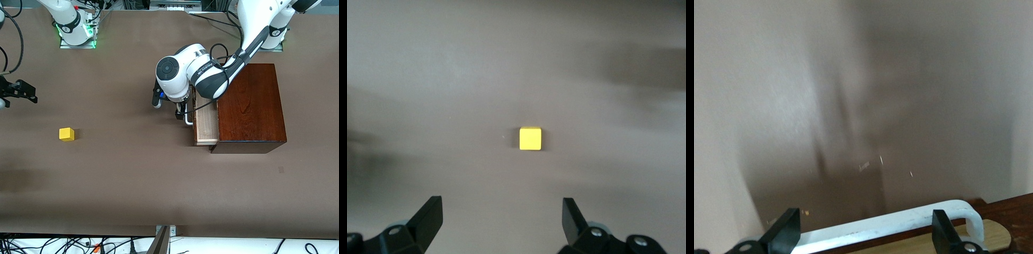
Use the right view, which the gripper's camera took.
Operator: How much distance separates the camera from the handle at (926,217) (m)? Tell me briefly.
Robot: Its depth is about 0.170m.
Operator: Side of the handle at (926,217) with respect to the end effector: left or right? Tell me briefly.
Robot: From what I can see, right.
